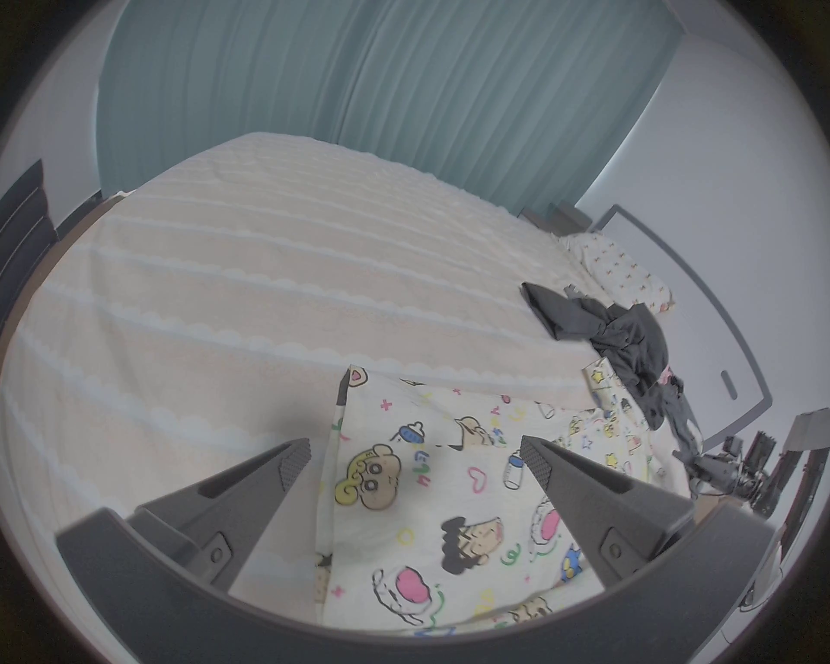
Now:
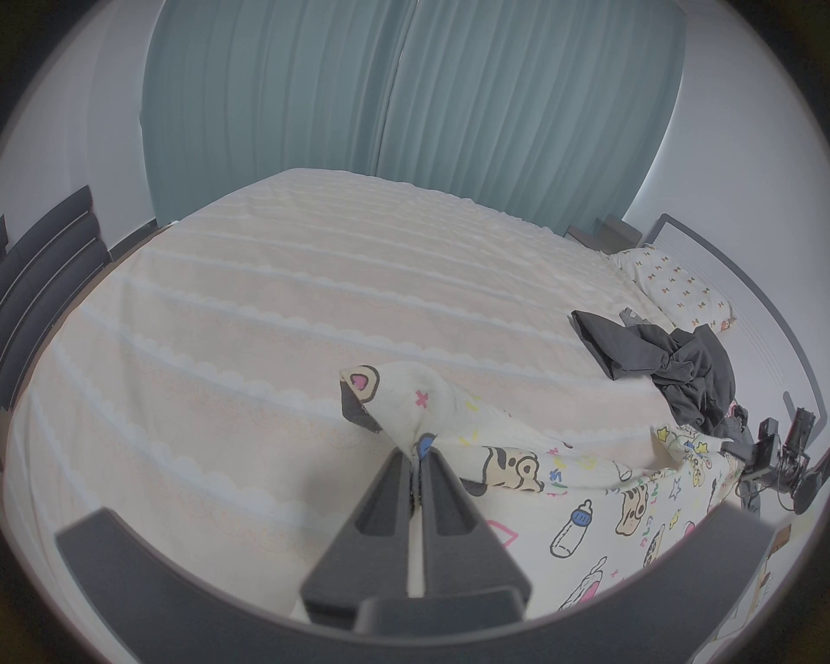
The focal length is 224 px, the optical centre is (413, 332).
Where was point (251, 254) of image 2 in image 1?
[226, 219]
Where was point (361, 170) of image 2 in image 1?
[324, 138]
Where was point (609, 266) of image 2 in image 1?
[558, 247]
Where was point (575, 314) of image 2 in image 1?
[524, 285]
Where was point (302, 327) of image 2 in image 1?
[291, 287]
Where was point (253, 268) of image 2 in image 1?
[231, 232]
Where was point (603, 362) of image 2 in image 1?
[548, 325]
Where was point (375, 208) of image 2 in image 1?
[343, 178]
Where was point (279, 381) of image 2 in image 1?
[277, 335]
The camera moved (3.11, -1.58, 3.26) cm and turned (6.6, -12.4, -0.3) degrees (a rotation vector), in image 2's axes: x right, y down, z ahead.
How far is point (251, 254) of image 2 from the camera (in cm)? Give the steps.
Same point in image 1: (226, 219)
Lens distortion: too large to triangulate
Depth by eye: about 27.1 cm
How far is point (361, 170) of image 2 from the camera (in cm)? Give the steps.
Same point in image 1: (324, 138)
Lens distortion: too large to triangulate
Depth by eye: about 99.3 cm
